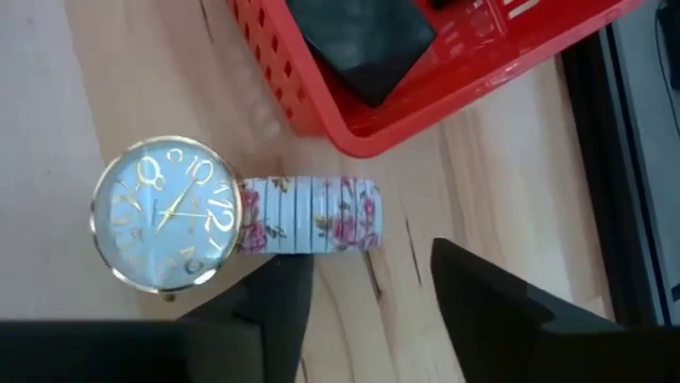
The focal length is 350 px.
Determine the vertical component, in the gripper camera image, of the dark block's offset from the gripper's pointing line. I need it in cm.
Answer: up by 6.2
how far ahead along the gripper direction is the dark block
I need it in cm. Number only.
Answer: 2.8
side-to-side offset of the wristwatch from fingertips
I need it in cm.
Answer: left by 4.3
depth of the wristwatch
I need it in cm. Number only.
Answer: 9.1
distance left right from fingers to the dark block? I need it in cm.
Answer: left by 0.3
